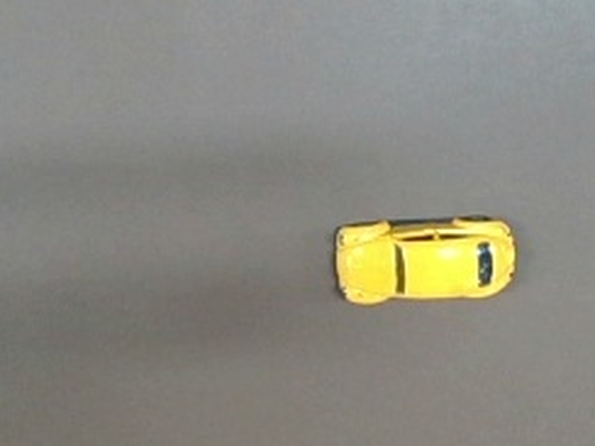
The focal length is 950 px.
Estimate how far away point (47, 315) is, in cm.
59.5
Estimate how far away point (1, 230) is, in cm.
59.0
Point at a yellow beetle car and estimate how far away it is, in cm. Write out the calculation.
Pixel: (423, 257)
Edges: (336, 264), (514, 255)
Size in the image = √((514 − 336)² + (264 − 255)²) = 178 px
Physical size ≈ 10.6 cm
Depth = focal length × physical size / size in the image = 950 × 10.6 / 178 = 56.6 cm
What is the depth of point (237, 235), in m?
0.586
